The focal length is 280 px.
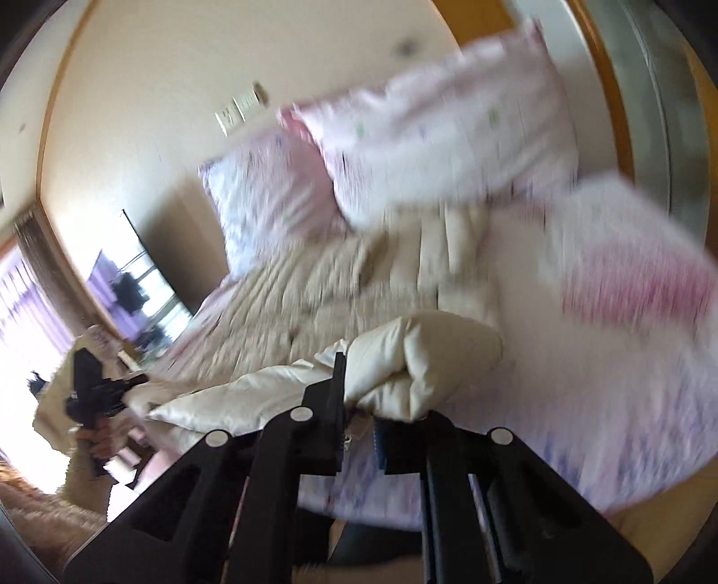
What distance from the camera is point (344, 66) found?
0.544 meters

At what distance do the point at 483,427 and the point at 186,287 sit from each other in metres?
1.302

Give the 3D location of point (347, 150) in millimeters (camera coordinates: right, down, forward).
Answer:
(-23, -290, 510)

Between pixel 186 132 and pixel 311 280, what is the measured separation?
734 mm

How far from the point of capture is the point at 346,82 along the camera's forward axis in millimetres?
578

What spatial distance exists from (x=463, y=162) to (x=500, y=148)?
0.077 meters

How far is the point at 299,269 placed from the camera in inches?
22.05

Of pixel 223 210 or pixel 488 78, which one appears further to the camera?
pixel 223 210

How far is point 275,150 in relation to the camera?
0.599 m

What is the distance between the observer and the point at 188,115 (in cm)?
62.7

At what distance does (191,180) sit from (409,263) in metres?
0.903

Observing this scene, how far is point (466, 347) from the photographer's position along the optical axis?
0.291 ft

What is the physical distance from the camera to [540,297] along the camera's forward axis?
252 mm

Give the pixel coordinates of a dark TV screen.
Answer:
(148, 274)

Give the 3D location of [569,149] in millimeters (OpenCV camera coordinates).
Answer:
(411, -280, 365)

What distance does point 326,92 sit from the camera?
59.5cm

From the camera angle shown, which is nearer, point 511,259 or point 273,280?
point 511,259

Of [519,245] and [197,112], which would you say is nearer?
[519,245]
